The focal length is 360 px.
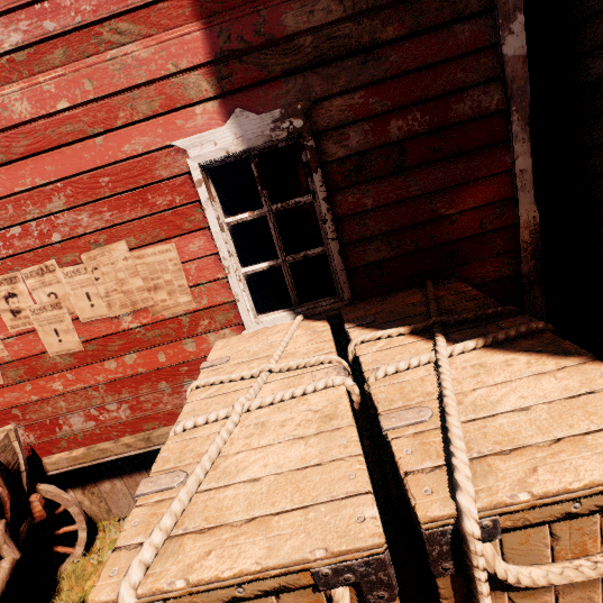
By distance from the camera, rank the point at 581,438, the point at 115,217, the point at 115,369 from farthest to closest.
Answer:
the point at 115,369 > the point at 115,217 > the point at 581,438

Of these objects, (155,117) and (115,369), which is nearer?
(155,117)

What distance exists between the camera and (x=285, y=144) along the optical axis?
8.95ft

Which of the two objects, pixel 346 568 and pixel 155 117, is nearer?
pixel 346 568

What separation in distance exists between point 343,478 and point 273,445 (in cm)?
40

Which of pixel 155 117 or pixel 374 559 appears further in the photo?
pixel 155 117

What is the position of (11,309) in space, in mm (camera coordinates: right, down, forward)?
(-2458, 66, 3011)

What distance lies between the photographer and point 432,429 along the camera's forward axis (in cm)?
144

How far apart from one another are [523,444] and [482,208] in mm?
2139

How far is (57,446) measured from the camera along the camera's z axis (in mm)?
3471

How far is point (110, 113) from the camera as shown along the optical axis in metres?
2.60

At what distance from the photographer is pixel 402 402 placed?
1641 mm

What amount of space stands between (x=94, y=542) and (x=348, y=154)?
4420mm

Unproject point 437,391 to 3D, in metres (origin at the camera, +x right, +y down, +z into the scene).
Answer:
(0.62, 0.41, 1.64)

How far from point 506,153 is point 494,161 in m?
0.10

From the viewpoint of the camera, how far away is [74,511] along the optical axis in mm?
3295

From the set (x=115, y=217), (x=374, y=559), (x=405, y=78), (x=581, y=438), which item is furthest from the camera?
(x=115, y=217)

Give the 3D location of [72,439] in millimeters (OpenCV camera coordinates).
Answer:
(-2227, 1340, 3456)

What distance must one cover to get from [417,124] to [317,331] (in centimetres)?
170

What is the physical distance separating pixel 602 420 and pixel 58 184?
353 cm

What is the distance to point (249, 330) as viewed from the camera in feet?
10.2

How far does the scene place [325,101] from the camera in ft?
8.60

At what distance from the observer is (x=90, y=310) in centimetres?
302
